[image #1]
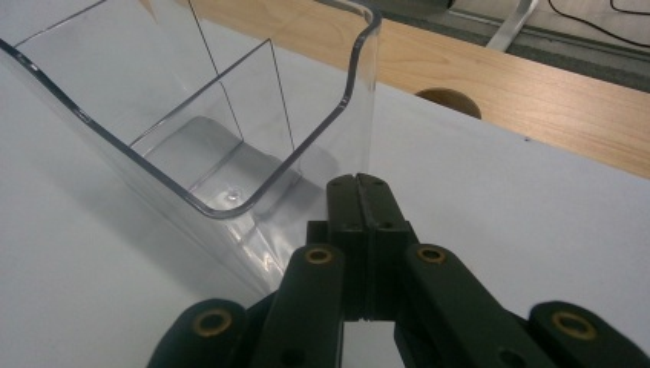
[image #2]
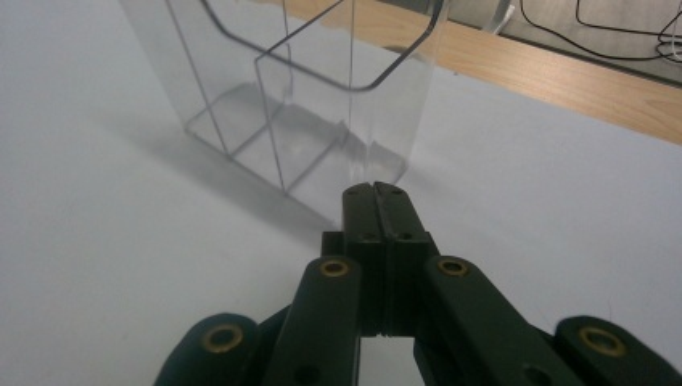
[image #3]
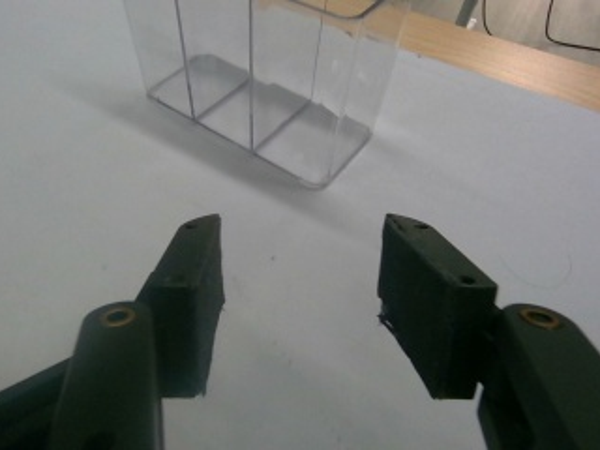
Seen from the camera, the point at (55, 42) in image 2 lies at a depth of 0.27 meters.
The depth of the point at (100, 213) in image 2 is 0.18 meters.
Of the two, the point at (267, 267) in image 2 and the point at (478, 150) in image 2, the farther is the point at (478, 150) in image 2.
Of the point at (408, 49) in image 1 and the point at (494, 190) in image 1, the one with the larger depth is the point at (408, 49) in image 1.
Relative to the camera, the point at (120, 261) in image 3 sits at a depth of 0.17 meters.
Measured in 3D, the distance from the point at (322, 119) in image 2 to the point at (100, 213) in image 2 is 0.13 meters.
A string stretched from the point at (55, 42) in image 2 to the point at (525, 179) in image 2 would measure 0.35 meters.
